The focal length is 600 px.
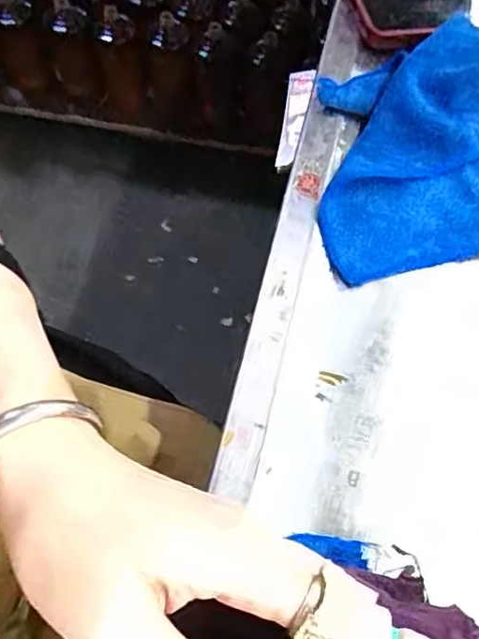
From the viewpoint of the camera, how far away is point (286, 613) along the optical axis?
0.594ft

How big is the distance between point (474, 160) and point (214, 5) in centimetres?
91.8

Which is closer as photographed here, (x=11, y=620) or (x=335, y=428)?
(x=335, y=428)

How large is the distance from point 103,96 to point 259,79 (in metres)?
0.32

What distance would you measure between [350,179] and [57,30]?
3.205ft

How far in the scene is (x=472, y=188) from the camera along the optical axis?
40.1 centimetres

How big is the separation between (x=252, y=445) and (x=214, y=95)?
3.360 ft

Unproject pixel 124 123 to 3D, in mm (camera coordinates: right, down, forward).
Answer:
(-223, -385, 1247)

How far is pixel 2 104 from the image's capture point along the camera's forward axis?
4.093ft

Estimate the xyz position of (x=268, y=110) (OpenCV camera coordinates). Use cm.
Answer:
(6.2, -40.2, 120.1)

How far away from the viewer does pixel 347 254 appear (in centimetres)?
37.6

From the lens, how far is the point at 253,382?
333mm

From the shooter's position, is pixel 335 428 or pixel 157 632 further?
pixel 335 428

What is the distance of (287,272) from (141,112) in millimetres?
983

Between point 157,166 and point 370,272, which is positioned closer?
point 370,272

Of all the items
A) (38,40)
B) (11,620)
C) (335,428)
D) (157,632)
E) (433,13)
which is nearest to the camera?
(157,632)

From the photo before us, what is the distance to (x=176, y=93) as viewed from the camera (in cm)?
121.8

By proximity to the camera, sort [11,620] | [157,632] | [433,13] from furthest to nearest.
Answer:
[433,13] > [11,620] > [157,632]

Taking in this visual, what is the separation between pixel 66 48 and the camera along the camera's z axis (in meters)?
1.20

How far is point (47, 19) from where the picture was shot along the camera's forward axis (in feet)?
3.86

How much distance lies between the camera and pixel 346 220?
1.273ft

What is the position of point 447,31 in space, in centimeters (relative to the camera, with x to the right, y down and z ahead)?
(15.1, -20.5, 43.9)

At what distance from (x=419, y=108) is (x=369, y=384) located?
208 millimetres
